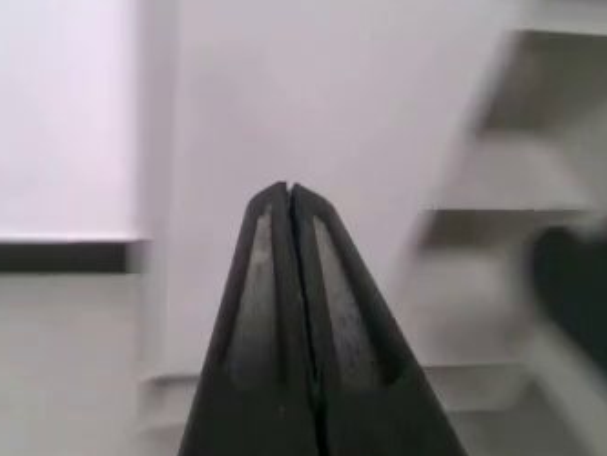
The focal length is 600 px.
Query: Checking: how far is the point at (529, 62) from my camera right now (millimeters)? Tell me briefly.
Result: Around 647 mm.
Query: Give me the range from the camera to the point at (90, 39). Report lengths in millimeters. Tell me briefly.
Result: 575 mm, roughly.
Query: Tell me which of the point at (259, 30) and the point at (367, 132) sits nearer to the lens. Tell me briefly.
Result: The point at (259, 30) is in front.
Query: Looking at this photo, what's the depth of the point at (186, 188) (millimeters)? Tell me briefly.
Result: That's 407 mm.
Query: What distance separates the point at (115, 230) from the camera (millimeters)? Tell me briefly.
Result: It's roughly 724 mm from the lens.
